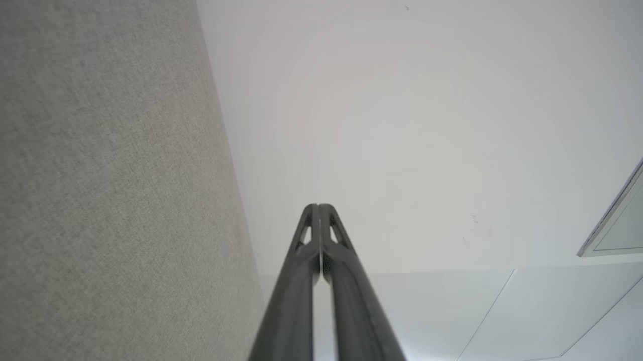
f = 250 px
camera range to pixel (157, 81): 215 mm
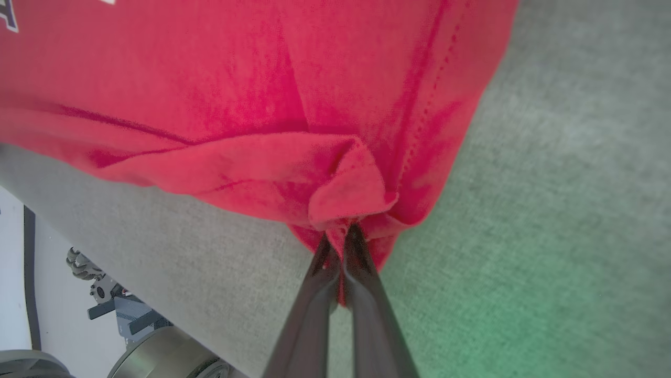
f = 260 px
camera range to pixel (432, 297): 76 mm
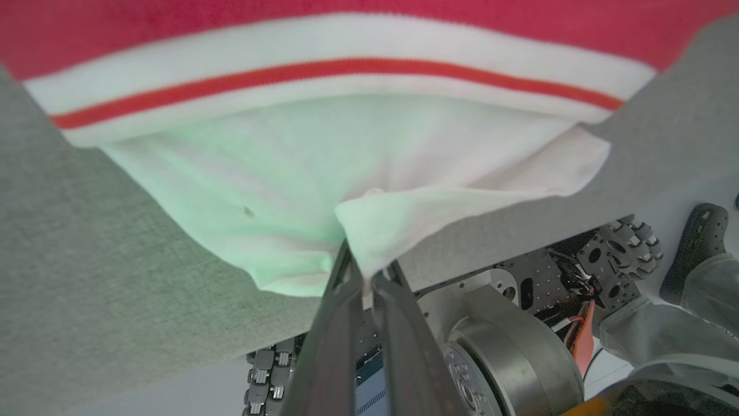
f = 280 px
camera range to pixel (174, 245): 103 mm
